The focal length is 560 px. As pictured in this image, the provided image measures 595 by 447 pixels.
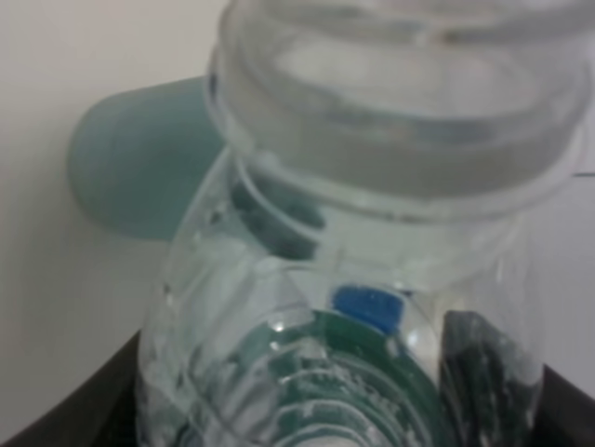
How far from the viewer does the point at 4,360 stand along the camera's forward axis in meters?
0.211

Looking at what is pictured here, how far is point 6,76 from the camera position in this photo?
20.2 cm

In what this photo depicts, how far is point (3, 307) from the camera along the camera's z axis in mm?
210

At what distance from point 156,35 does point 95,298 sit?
11.5 cm

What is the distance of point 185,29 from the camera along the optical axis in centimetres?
26.1

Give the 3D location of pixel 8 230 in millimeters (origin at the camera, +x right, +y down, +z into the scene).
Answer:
(-106, 2, 209)

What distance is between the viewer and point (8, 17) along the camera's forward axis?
0.202 metres

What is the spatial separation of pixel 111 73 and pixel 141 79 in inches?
0.57

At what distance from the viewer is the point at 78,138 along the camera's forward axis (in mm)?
223

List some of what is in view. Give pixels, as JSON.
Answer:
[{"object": "bottle", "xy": [372, 308]}]

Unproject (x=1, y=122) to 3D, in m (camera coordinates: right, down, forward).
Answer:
(-0.105, -0.036, 0.202)

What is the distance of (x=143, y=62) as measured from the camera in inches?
9.58

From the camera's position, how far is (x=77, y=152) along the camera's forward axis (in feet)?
0.730
